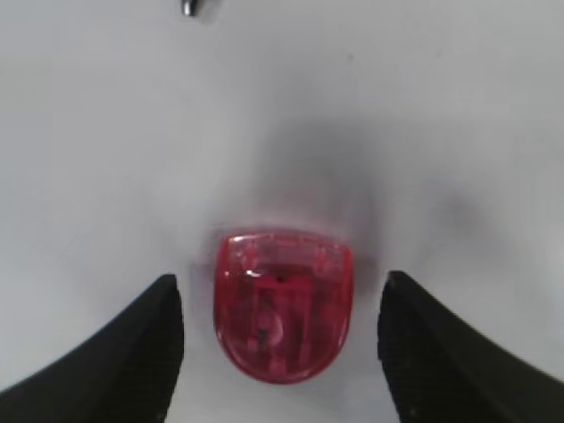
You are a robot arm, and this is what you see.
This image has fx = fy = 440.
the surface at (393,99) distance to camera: 11.3 cm
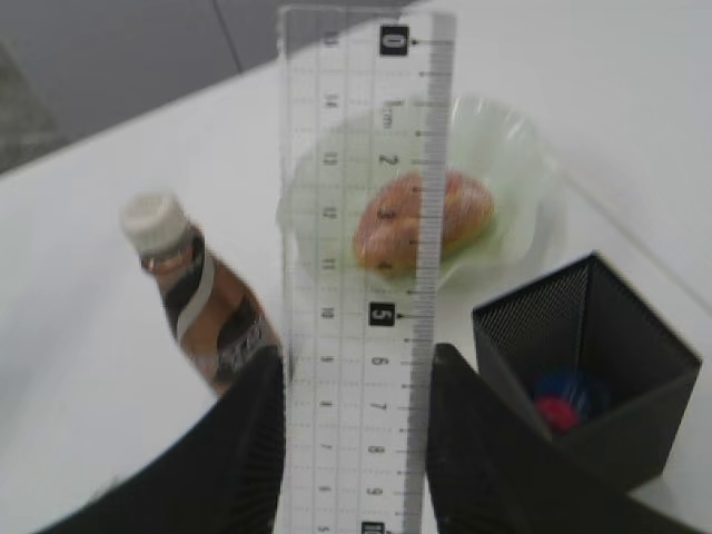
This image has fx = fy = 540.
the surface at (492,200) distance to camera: 43.5 cm
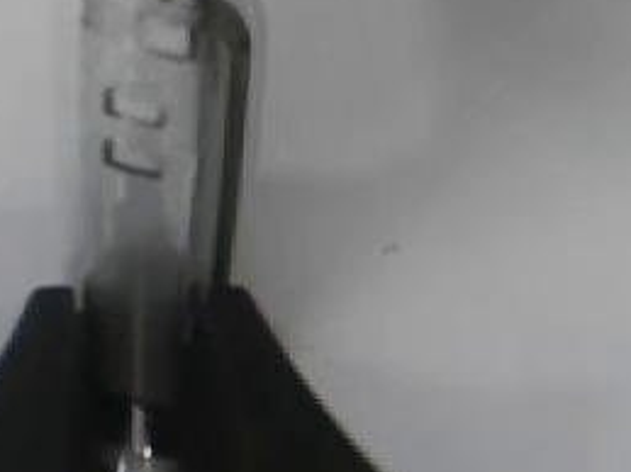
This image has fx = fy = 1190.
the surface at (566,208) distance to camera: 12.3 cm
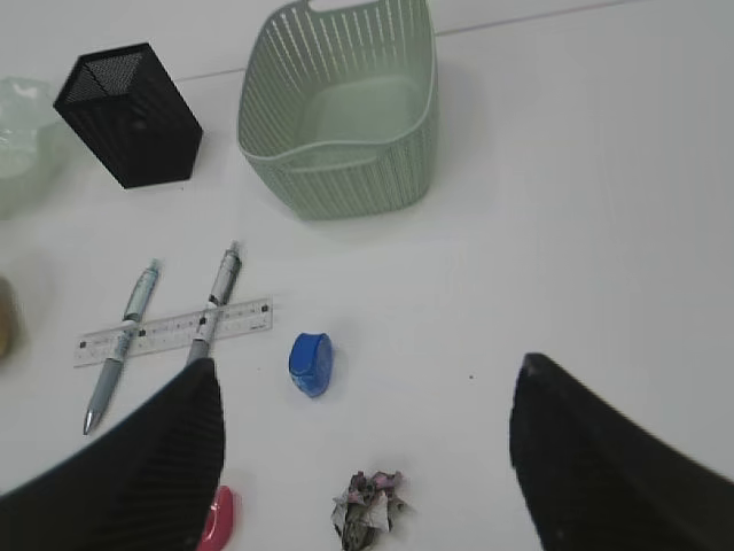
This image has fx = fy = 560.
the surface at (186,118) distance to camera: 55.2 cm
